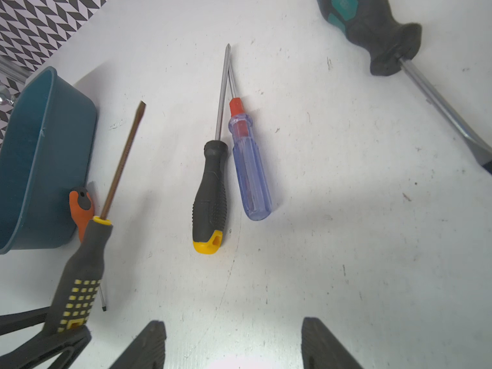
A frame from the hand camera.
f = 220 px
Input: When pixel columns are numbered from the left, which object has the smaller column index, the yellow-dotted screwdriver near <79, 283> or the yellow-and-black screwdriver near <211, 201>?
Output: The yellow-dotted screwdriver
Input: If I want to set a napkin beside the yellow-and-black screwdriver near <211, 201> on the side away from the yellow-dotted screwdriver near <79, 283>, which side of the yellow-and-black screwdriver near <211, 201> is that in the image, left or right?
Output: Right
Input: Turn the image upside down: which of the yellow-dotted screwdriver near <79, 283> or the yellow-and-black screwdriver near <211, 201> would now appear lower?
Output: The yellow-and-black screwdriver
Input: Someone directly in front of the camera, looking back at it, wants to face the teal storage box near <42, 162>. Should they turn left or right?
Output: Right
